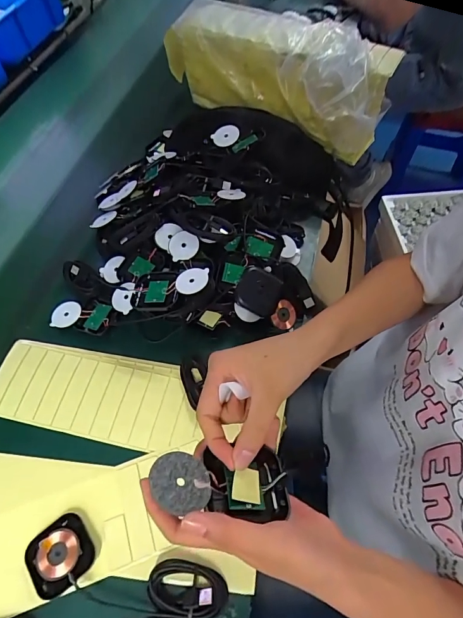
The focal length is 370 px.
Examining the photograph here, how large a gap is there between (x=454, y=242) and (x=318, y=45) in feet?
1.386

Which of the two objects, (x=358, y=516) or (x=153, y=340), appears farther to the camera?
(x=153, y=340)

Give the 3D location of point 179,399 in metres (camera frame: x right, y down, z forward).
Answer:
(-0.063, 0.110, 0.444)

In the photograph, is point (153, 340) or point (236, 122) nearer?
point (153, 340)

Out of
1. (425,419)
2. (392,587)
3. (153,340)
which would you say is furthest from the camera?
(153,340)

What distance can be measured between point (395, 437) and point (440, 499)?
0.280 ft

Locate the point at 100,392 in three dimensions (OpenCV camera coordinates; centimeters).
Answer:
(-16.2, 10.3, 45.2)

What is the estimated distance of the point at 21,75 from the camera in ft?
2.958

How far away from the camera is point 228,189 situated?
0.549 m

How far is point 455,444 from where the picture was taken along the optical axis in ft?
0.954

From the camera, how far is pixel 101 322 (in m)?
0.490

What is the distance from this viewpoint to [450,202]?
3.404ft

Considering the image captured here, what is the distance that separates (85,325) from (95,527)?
23.9 centimetres

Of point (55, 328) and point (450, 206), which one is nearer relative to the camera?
point (55, 328)

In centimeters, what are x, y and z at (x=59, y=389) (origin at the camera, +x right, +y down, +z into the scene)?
(-21.4, 10.0, 45.7)

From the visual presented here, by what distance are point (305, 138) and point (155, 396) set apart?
0.478 metres

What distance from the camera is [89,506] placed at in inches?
15.42

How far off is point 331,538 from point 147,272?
1.175ft

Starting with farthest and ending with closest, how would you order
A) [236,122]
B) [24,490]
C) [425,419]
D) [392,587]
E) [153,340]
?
1. [236,122]
2. [153,340]
3. [24,490]
4. [425,419]
5. [392,587]

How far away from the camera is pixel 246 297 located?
1.569 ft

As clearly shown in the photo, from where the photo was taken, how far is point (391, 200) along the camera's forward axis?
104.9 centimetres

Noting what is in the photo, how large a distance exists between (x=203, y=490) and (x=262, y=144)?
0.470 m

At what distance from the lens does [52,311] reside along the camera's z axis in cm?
50.5
